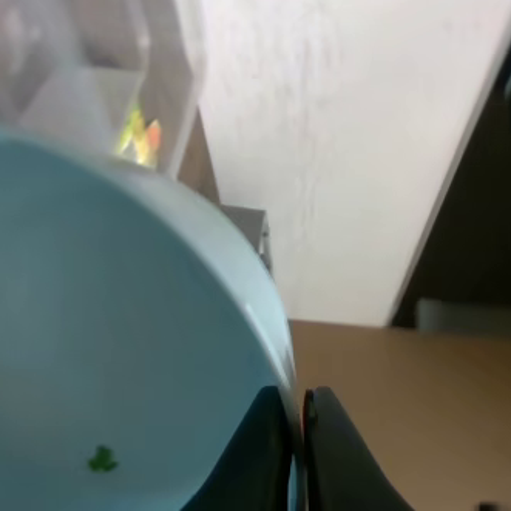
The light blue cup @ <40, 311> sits 8.9 cm from the gripper's fingertips.
